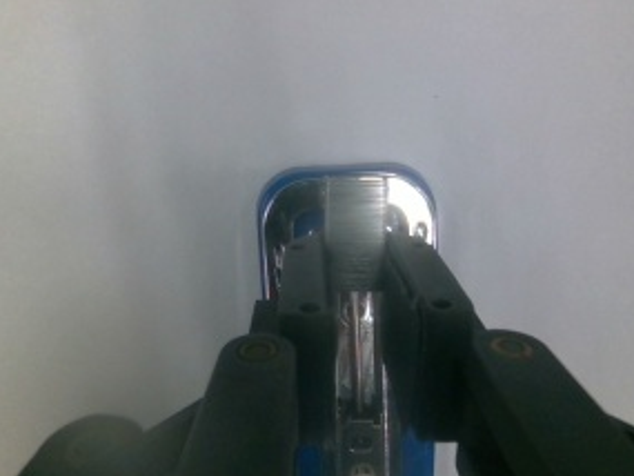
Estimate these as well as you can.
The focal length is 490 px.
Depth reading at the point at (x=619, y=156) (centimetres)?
Approx. 16.0 cm
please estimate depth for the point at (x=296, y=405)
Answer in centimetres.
Approx. 6.2 cm
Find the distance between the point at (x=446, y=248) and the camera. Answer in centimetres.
Approx. 16.3 cm
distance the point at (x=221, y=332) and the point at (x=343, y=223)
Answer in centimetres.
Approx. 7.7 cm
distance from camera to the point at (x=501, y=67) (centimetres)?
Approx. 15.8 cm
